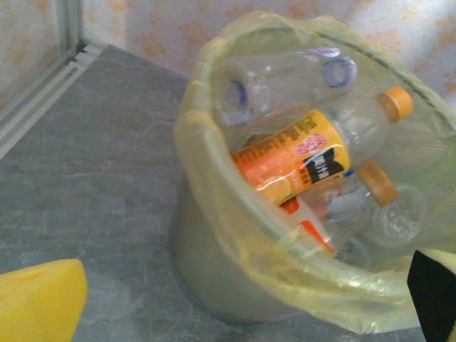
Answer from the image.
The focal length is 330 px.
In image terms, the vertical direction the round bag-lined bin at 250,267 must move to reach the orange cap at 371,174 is up.
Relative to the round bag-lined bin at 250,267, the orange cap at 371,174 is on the right in the image.
